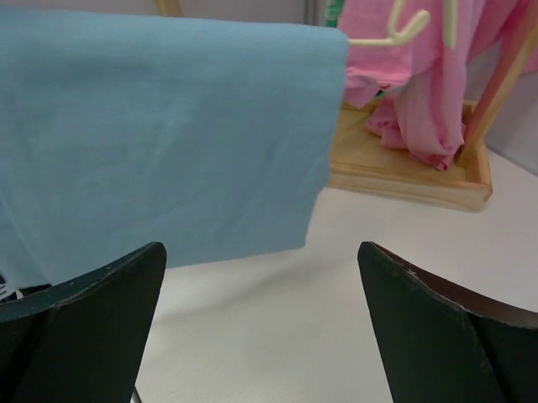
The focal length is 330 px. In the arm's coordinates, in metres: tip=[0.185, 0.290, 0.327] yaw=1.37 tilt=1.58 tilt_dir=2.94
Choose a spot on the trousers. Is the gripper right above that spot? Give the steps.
Trousers: at (160, 126)
Where the gripper would land: (274, 393)
Error right in the picture ≈ -0.071 m
Error up in the picture ≈ 0.107 m
Picture right, in the arm's axes = (cos(yaw), sin(yaw)) = (cos(1.37), sin(1.37)) = (0.199, 0.980)
Picture up, in the arm's axes = (-sin(yaw), cos(yaw)) = (-0.980, 0.199)
Move = error right · picture right + error up · picture up = -0.071 · (0.199, 0.980) + 0.107 · (-0.980, 0.199) = (-0.119, -0.048) m
New position = tip + move = (0.185, 0.290) + (-0.119, -0.048) = (0.066, 0.242) m
Length of the move = √((-0.119)² + (-0.048)²) = 0.128 m
Lined up (within 0.02 m)? 0.128 ≥ 0.02, so no
